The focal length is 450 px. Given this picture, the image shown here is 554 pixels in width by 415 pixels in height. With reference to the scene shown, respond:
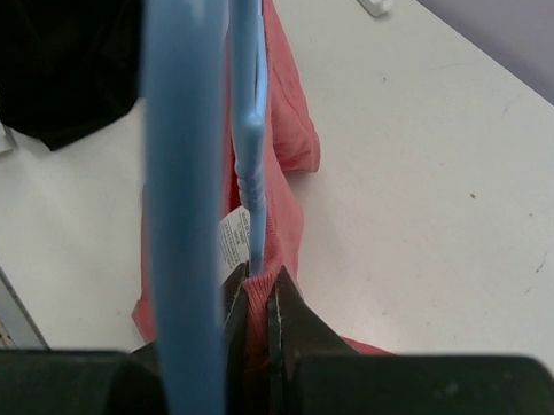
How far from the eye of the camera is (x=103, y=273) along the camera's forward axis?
47.3cm

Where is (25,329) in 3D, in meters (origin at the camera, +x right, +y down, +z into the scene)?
(-0.250, 0.122, 0.443)

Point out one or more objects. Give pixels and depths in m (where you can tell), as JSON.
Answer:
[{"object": "hanger", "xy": [189, 114]}, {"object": "collar", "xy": [255, 306], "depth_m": 0.113}]

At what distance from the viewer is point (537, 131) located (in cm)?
61.3

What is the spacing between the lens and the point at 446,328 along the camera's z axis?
46.9cm

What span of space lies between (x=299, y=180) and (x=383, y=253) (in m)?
0.132

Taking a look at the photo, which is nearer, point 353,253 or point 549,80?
point 353,253

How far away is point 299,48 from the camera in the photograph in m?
0.657

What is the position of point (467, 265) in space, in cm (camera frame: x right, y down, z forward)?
(21.7, 6.6, 50.7)

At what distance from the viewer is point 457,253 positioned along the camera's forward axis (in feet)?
1.682

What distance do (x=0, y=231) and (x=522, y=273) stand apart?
585 millimetres

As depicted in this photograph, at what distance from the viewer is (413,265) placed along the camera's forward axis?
1.649 ft

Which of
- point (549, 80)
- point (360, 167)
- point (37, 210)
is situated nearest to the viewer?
point (37, 210)

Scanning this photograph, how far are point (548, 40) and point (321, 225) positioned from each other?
417 mm

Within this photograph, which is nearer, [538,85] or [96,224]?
[96,224]

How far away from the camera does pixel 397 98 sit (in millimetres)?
623

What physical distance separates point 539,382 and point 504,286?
0.526 meters

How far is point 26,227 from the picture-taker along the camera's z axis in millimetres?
491
